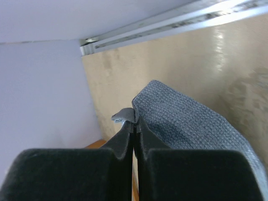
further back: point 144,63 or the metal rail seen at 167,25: point 144,63
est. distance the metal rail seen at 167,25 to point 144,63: 4in
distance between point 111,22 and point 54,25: 4in
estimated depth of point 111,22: 13in
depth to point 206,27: 10in
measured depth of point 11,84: 17in
